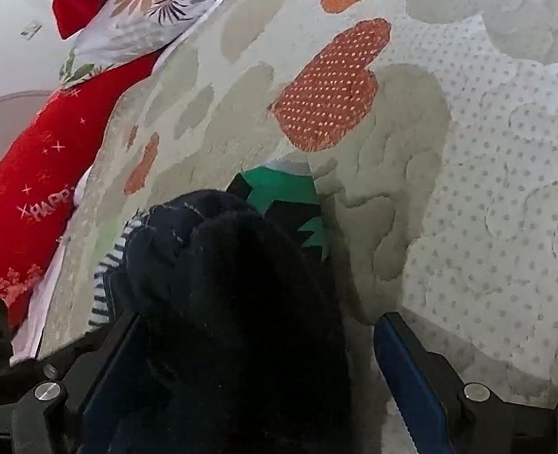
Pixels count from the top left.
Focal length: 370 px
Question: Can you tell how much farther the camera is from point column 183, row 64 than from point column 353, row 86?
Answer: 29.0 centimetres

Question: As seen in the photo, which lies farther from the camera: point column 244, row 83 or point column 503, row 317?
Answer: point column 244, row 83

Question: Is point column 486, row 190 nearer the camera than point column 500, row 393, or is it the reverse?
Answer: point column 500, row 393

Question: How much distance separates the camera from point column 125, row 189?
Answer: 44.7 centimetres

Question: Find the real distance, not the image one, between point column 486, row 190 and point column 353, row 86.
Answer: 9.8 centimetres

